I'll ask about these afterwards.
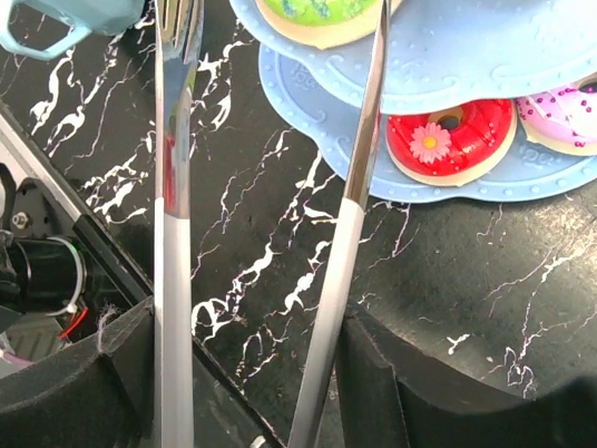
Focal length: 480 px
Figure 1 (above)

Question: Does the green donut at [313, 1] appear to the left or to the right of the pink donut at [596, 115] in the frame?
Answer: Left

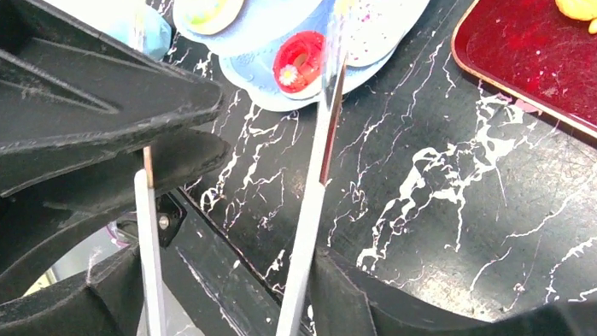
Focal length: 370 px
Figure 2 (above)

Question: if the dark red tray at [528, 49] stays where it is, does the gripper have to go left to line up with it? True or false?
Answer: False

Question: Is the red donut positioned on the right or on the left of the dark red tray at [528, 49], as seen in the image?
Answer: Left

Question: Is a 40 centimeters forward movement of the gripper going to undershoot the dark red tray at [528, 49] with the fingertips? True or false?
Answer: False

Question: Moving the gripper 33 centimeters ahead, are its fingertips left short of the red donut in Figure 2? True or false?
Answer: False

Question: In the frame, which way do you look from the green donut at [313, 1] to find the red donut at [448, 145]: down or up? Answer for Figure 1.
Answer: Down

